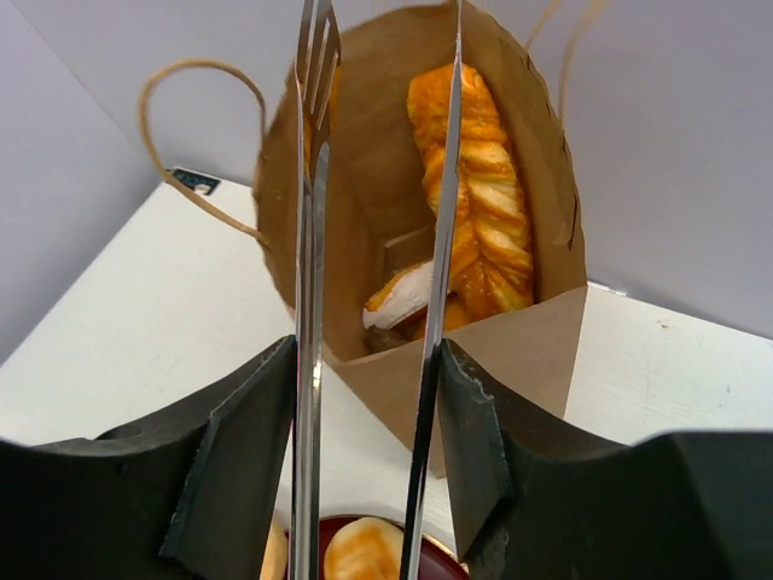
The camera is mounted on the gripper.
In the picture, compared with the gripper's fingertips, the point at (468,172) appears higher.
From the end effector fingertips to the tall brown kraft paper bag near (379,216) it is 369 mm.
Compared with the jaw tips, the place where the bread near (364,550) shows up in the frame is lower.
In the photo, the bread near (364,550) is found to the left of the gripper.
